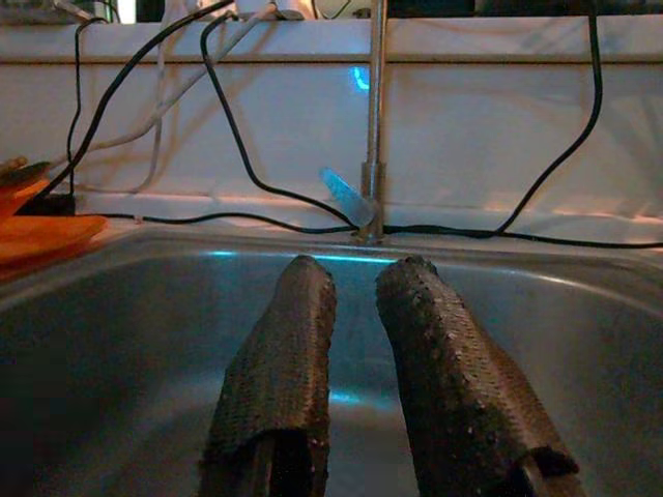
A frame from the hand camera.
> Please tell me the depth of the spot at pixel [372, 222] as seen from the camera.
About 44 cm.
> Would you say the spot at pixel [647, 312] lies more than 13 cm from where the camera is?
Yes.
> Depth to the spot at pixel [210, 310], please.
About 44 cm.
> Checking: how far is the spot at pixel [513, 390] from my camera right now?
About 6 cm.
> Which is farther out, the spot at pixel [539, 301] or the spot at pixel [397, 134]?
The spot at pixel [397, 134].
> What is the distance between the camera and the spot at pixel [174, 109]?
About 50 cm.
